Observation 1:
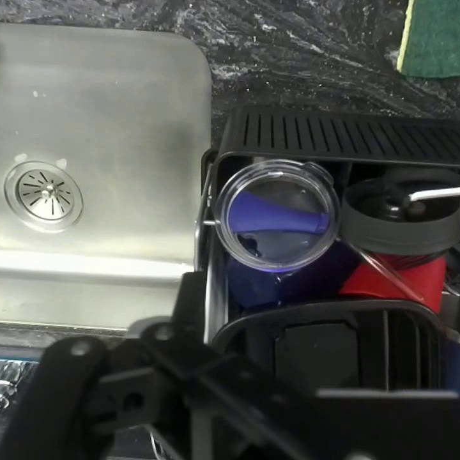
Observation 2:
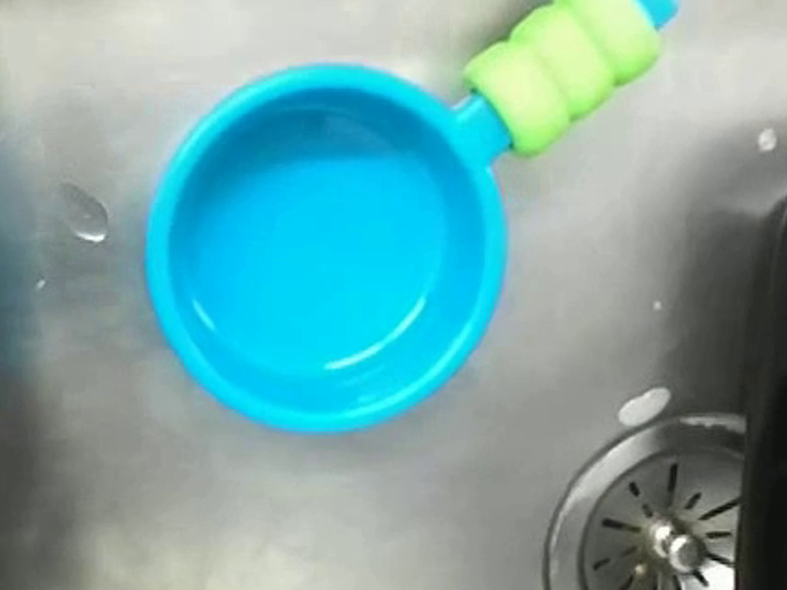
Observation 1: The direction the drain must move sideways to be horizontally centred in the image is right.
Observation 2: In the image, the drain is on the right.
